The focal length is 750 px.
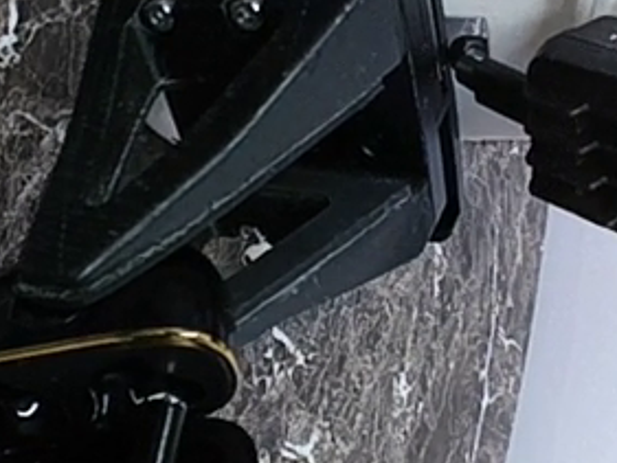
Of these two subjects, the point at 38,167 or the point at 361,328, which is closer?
the point at 38,167

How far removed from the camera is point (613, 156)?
130 millimetres

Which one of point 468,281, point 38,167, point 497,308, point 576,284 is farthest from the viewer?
point 576,284

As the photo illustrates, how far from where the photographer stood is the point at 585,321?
0.78 m

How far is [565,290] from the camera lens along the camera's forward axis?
80.8cm

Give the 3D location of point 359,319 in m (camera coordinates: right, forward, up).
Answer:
(0.034, 0.498, -0.058)

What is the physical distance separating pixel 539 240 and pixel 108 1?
717mm

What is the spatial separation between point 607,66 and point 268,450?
0.34 meters

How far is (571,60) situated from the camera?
4.95 inches

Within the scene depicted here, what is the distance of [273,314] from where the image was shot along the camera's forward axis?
144mm

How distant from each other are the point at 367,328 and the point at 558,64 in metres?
0.39

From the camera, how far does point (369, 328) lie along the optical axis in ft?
1.66

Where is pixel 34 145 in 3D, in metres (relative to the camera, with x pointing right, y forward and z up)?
(-0.114, 0.298, 0.035)

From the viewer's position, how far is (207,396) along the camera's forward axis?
11.5 cm

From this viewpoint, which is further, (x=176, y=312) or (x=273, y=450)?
(x=273, y=450)

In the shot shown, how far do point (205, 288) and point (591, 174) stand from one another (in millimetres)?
74

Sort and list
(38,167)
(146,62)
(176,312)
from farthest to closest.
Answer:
(38,167) → (146,62) → (176,312)

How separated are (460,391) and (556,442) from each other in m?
0.18

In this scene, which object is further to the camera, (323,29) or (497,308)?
(497,308)

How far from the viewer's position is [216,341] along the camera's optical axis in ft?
0.36

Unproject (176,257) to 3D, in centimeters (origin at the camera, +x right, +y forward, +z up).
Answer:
(-2.1, 12.1, -0.4)

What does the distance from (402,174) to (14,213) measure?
0.19 meters

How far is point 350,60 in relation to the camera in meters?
0.13
